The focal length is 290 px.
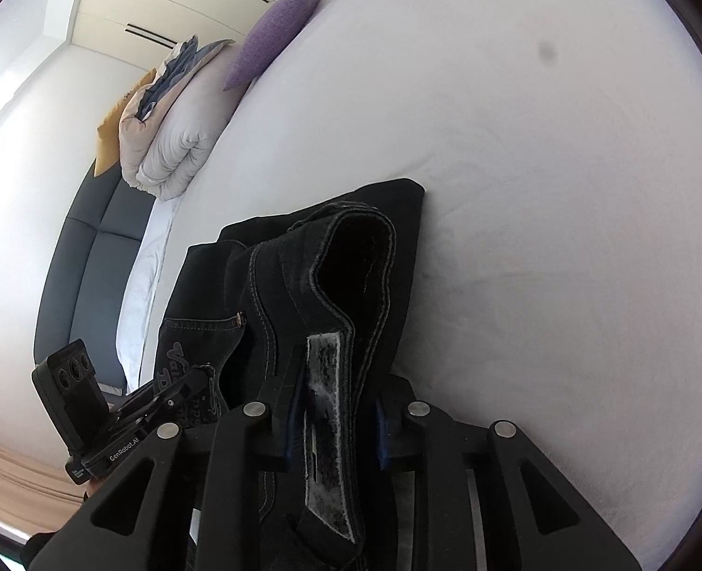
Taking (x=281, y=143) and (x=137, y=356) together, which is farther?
(x=137, y=356)

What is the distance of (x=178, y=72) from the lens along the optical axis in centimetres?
78.7

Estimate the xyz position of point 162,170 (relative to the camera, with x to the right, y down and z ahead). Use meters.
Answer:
(-0.752, -0.467, 0.908)

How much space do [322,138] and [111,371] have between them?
74.23 inches

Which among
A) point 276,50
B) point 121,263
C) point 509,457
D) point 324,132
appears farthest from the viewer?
point 121,263

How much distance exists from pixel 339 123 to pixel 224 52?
4.072ft

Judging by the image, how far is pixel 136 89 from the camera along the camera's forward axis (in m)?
0.769

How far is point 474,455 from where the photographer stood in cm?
6.5

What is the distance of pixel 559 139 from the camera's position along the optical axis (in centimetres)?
8.3

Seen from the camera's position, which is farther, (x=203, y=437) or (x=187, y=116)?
(x=187, y=116)

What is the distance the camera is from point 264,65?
2.301 feet

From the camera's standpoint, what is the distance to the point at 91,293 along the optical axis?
1.254m

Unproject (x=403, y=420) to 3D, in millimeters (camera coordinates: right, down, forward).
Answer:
(16, 39, 76)

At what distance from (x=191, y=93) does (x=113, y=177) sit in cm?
116.9

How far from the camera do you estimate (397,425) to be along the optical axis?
0.075 m

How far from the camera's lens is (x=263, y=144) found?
375 millimetres

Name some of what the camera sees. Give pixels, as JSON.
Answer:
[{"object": "dark grey sofa", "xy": [81, 258]}]

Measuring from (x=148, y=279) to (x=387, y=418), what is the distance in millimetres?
1402
